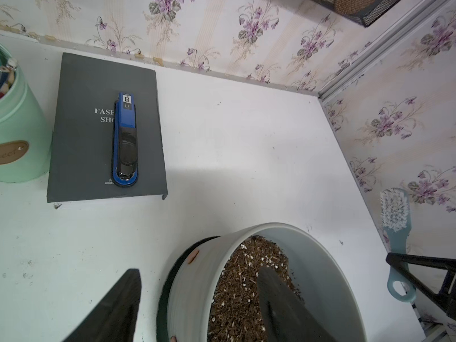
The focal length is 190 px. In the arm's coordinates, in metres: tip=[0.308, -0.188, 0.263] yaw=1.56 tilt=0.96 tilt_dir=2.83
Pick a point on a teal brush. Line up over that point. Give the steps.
Teal brush: at (395, 202)
Spot straight below the gripper: (139, 267)
Offset right in the image ≈ 0.367 m
Offset up in the image ≈ 0.088 m
Image right, in the arm's axes = (cos(yaw), sin(yaw)) = (cos(1.56), sin(1.56)) = (0.011, 1.000)
Image up, in the arm's axes = (-sin(yaw), cos(yaw)) = (-1.000, 0.011)
Move = offset right × image right + offset up × image up = 0.367 × (0.011, 1.000) + 0.088 × (-1.000, 0.011) = (-0.084, 0.368) m
New position = tip + move = (0.308, -0.188) + (-0.084, 0.368) = (0.224, 0.180) m
Distance to move = √((-0.084)² + 0.368²) = 0.377 m
Lined up before moving (within 0.02 m)? 0.377 ≥ 0.02, so no
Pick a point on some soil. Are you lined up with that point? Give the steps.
Soil: at (235, 323)
Spot straight below the gripper: (139, 267)
Offset right in the image ≈ 0.112 m
Offset up in the image ≈ -0.058 m
Image right, in the arm's axes = (cos(yaw), sin(yaw)) = (cos(1.56), sin(1.56)) = (0.011, 1.000)
Image up, in the arm's axes = (-sin(yaw), cos(yaw)) = (-1.000, 0.011)
Move = offset right × image right + offset up × image up = 0.112 × (0.011, 1.000) + (-0.058) × (-1.000, 0.011) = (0.059, 0.111) m
New position = tip + move = (0.308, -0.188) + (0.059, 0.111) = (0.367, -0.077) m
Distance to move = √(0.059² + 0.111²) = 0.126 m
Lined up (within 0.02 m)? 0.126 ≥ 0.02, so no
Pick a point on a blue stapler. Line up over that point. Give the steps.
Blue stapler: at (125, 137)
Spot straight below the gripper: (139, 267)
Offset right in the image ≈ -0.051 m
Offset up in the image ≈ 0.162 m
Image right, in the arm's axes = (cos(yaw), sin(yaw)) = (cos(1.56), sin(1.56)) = (0.011, 1.000)
Image up, in the arm's axes = (-sin(yaw), cos(yaw)) = (-1.000, 0.011)
Move = offset right × image right + offset up × image up = -0.051 × (0.011, 1.000) + 0.162 × (-1.000, 0.011) = (-0.163, -0.049) m
New position = tip + move = (0.308, -0.188) + (-0.163, -0.049) = (0.145, -0.237) m
Distance to move = √((-0.163)² + (-0.049)²) = 0.170 m
Lined up before moving (within 0.02 m)? 0.170 ≥ 0.02, so no
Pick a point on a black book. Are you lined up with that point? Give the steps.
Black book: at (95, 80)
Spot straight below the gripper: (139, 267)
Offset right in the image ≈ -0.122 m
Offset up in the image ≈ 0.298 m
Image right, in the arm's axes = (cos(yaw), sin(yaw)) = (cos(1.56), sin(1.56)) = (0.011, 1.000)
Image up, in the arm's axes = (-sin(yaw), cos(yaw)) = (-1.000, 0.011)
Move = offset right × image right + offset up × image up = -0.122 × (0.011, 1.000) + 0.298 × (-1.000, 0.011) = (-0.299, -0.119) m
New position = tip + move = (0.308, -0.188) + (-0.299, -0.119) = (0.009, -0.307) m
Distance to move = √((-0.299)² + (-0.119)²) = 0.322 m
Lined up (within 0.02 m)? 0.322 ≥ 0.02, so no
